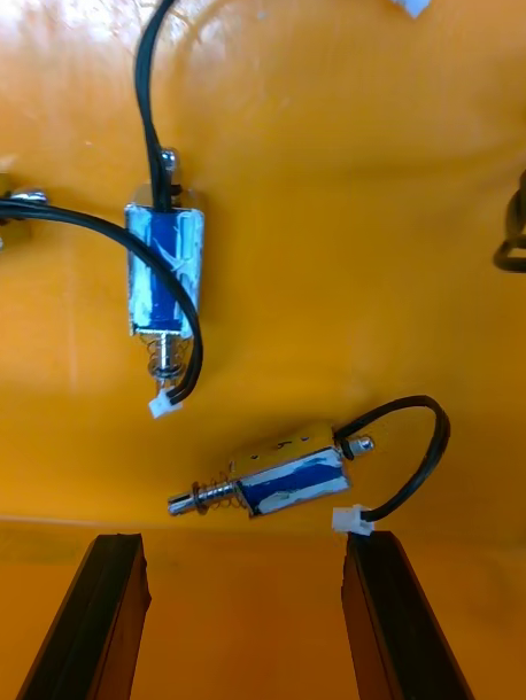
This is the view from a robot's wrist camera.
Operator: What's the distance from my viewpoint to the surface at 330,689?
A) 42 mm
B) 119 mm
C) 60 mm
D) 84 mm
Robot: B)
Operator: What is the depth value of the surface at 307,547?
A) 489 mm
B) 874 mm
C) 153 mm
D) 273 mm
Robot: C)
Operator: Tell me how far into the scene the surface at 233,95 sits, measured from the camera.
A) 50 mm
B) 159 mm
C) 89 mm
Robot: C)
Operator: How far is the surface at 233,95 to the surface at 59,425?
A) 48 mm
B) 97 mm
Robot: B)
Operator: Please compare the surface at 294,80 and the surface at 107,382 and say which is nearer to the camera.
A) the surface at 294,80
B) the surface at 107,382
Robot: A)
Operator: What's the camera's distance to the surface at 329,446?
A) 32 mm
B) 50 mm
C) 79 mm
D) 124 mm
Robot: D)
